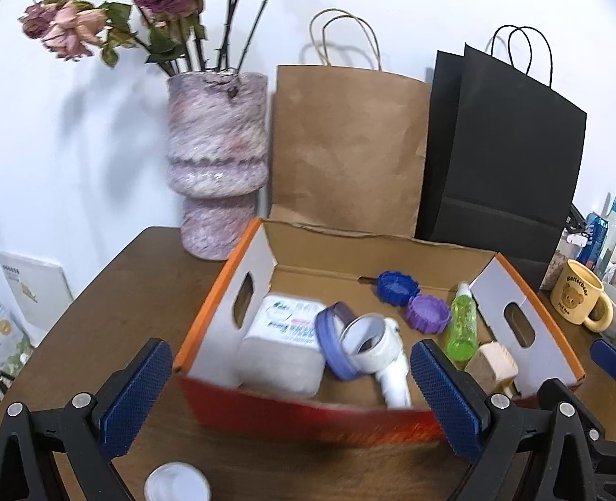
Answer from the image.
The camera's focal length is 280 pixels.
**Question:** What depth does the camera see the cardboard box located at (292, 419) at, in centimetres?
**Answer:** About 14.2 centimetres.

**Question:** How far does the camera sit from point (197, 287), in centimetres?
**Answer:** About 31.1 centimetres.

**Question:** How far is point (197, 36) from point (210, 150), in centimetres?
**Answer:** About 12.9 centimetres.

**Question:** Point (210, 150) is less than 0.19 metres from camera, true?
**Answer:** No.

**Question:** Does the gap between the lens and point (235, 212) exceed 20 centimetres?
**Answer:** Yes.

